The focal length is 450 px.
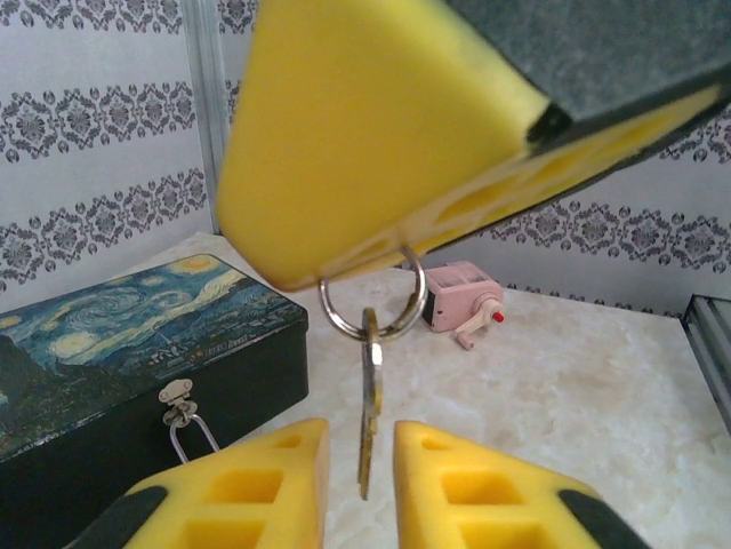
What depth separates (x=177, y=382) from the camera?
295 mm

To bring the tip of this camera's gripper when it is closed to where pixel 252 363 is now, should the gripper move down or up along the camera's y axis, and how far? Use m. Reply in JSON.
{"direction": "down", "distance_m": 0.030}

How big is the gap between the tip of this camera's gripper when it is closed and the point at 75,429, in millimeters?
238

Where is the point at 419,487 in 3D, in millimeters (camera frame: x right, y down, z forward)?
(9, 30, 64)

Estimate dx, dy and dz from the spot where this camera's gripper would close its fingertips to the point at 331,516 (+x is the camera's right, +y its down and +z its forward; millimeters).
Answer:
(-18, 126, 207)

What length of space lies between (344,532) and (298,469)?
260 millimetres

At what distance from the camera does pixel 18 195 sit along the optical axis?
0.50m

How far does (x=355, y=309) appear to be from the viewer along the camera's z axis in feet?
1.79

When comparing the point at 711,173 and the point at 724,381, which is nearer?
the point at 724,381

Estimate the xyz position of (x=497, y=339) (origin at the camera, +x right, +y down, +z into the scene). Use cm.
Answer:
(15.2, 6.6, 48.8)

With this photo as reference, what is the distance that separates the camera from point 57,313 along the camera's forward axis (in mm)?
363

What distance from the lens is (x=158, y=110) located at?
2.156 feet

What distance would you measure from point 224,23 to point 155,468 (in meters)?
0.64

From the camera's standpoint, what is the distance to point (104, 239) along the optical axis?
611 mm

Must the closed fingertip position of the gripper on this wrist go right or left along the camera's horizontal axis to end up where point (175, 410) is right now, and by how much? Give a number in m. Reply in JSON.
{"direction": "left", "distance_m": 0.124}

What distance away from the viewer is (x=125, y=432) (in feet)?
0.93

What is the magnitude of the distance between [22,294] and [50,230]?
8.2cm

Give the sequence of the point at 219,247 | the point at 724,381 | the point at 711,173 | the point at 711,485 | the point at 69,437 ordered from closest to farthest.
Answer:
the point at 69,437
the point at 711,485
the point at 724,381
the point at 711,173
the point at 219,247

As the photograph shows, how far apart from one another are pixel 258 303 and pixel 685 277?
0.54 meters

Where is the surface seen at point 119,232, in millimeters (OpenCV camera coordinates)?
(-337, -64, 631)

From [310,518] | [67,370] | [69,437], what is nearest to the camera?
[310,518]

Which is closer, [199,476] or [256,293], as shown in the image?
[199,476]

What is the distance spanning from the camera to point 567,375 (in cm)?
43.4

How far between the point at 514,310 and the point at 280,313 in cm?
30.9

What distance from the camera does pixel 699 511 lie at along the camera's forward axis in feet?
1.00

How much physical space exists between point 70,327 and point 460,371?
342mm

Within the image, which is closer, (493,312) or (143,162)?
(493,312)
